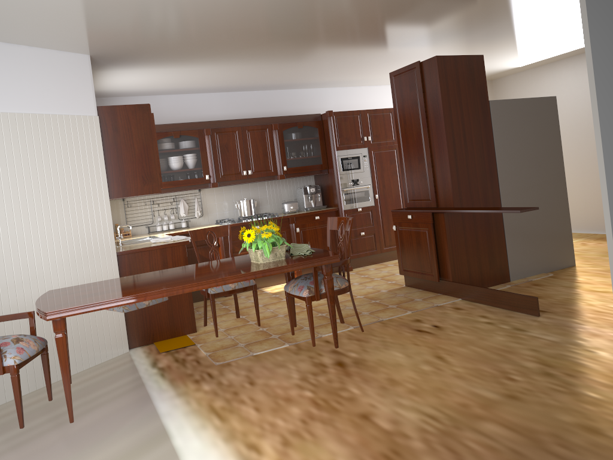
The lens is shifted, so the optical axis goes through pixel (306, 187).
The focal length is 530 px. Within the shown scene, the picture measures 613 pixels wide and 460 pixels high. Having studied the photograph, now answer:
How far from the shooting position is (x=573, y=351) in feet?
10.5

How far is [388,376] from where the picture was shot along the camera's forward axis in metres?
3.16

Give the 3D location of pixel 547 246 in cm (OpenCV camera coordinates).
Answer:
(242, 59, 531)

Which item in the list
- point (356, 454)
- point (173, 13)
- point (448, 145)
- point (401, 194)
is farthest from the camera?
point (401, 194)

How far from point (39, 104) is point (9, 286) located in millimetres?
1330

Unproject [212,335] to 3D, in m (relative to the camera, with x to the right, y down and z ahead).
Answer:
(-0.80, 1.26, 4.51)

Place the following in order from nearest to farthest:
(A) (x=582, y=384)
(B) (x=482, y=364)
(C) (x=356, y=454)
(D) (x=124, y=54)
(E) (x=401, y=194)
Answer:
(C) (x=356, y=454) → (A) (x=582, y=384) → (B) (x=482, y=364) → (D) (x=124, y=54) → (E) (x=401, y=194)

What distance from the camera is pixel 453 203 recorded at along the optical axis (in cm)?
483

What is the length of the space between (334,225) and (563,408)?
5.60ft

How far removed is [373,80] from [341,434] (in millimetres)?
5454

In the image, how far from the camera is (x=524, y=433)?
2.33 meters

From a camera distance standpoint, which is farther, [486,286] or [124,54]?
[486,286]

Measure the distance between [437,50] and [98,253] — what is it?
4.01 m

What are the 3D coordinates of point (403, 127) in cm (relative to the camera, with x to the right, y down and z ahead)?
(98, -60, 534)

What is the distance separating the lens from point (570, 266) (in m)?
5.44

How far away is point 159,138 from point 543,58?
518 centimetres

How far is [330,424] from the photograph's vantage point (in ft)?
8.67

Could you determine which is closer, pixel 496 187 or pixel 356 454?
pixel 356 454

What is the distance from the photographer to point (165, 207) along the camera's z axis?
638 cm

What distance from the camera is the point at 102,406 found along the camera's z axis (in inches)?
128

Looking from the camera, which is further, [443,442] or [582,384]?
[582,384]

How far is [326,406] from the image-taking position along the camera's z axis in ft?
9.37

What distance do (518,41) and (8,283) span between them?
5.41m
